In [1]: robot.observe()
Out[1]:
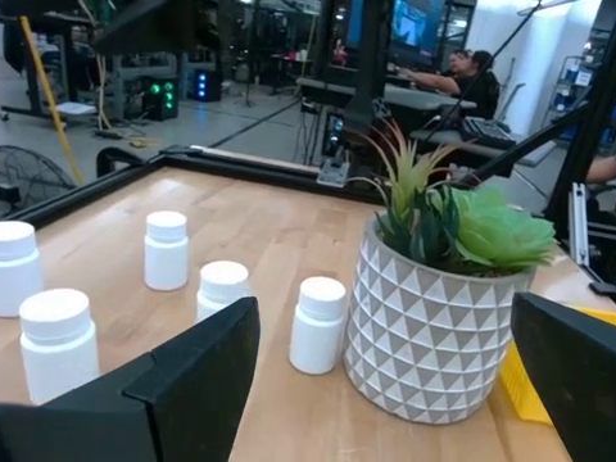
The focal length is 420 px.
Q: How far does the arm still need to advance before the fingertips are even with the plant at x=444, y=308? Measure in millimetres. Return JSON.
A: {"estimate_mm": 139}
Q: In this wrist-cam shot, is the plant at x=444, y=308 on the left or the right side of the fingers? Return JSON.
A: {"estimate": "right"}
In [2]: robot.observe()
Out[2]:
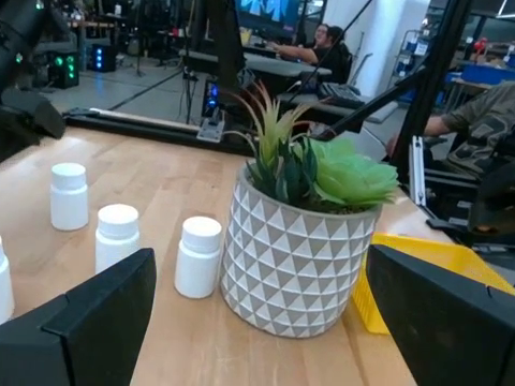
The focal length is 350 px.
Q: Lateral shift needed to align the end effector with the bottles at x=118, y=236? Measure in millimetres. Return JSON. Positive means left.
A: {"left_mm": 107}
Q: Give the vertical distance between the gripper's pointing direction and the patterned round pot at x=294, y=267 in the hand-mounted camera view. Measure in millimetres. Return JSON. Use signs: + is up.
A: {"up_mm": -91}
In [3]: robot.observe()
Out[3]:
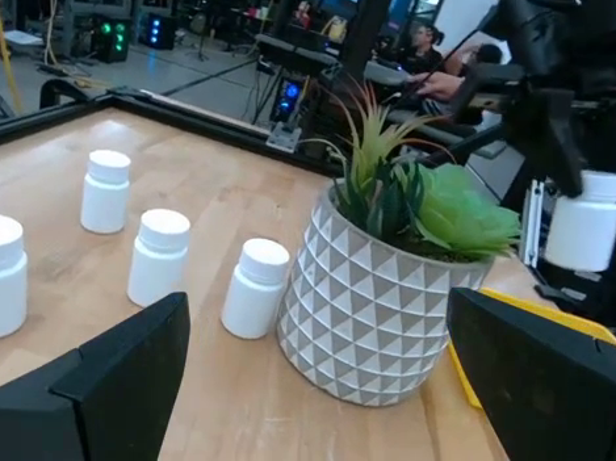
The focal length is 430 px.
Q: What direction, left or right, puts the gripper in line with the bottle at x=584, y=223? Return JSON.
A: {"estimate": "right"}
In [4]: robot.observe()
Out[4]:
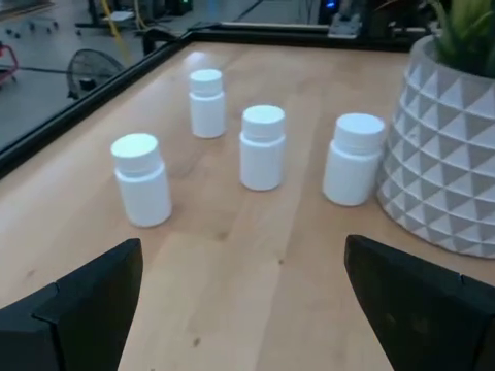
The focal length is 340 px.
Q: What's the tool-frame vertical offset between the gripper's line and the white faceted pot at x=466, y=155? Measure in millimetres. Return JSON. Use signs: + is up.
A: {"up_mm": 5}
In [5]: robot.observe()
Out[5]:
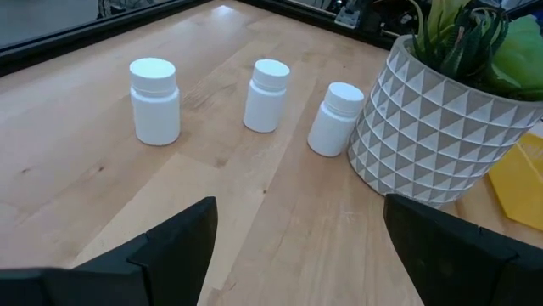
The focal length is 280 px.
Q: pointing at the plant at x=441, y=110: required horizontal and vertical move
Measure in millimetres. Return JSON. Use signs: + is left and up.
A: {"left_mm": -116, "up_mm": 17}
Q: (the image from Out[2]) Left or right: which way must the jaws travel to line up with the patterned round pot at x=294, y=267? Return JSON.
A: {"estimate": "right"}
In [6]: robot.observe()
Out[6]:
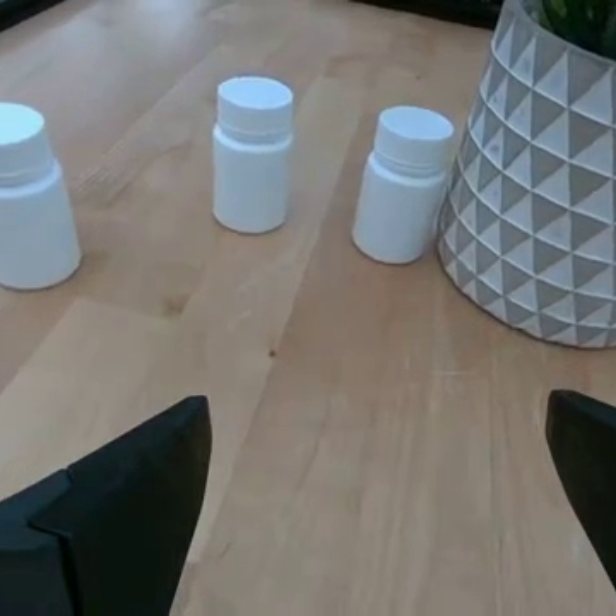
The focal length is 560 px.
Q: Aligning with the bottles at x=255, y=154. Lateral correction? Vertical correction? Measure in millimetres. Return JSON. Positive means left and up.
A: {"left_mm": 43, "up_mm": 37}
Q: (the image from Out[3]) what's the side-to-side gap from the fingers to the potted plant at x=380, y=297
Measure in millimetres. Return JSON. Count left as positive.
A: {"left_mm": -54}
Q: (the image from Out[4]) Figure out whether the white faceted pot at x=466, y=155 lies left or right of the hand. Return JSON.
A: {"estimate": "right"}
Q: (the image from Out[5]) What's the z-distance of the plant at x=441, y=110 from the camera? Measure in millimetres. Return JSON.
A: {"estimate_mm": 206}
